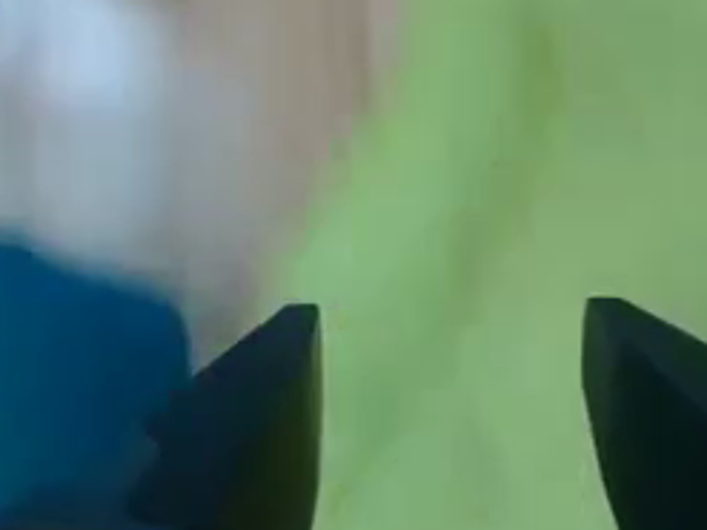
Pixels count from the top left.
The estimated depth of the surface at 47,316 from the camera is 8.4 in.
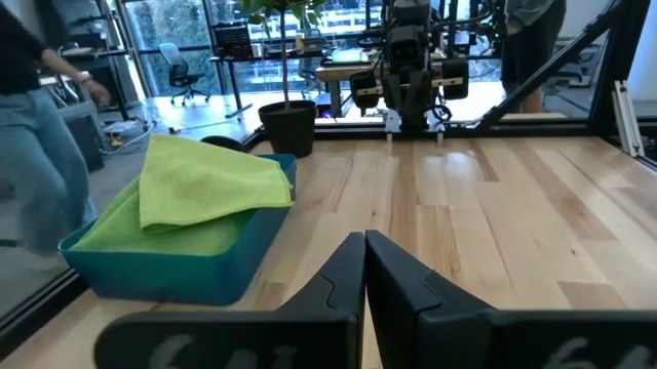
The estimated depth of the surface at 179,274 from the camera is 12.0 in.
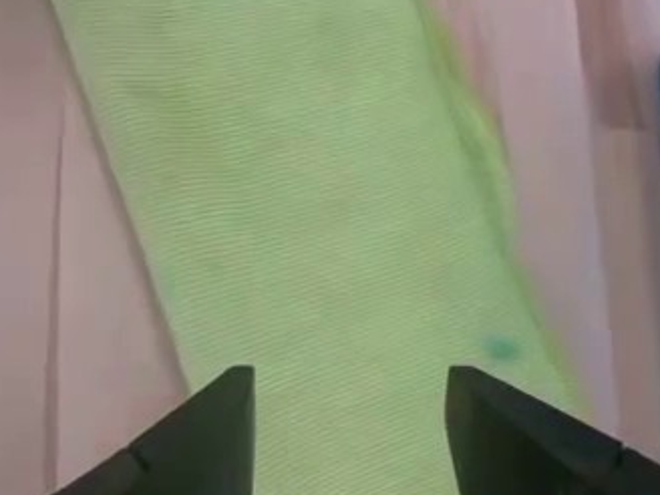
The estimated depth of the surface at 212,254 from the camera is 9.0 in.
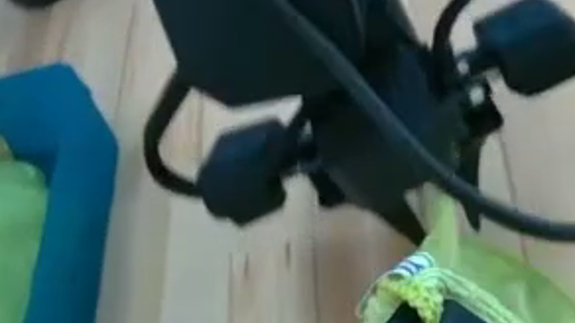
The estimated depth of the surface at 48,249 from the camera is 14.4 in.
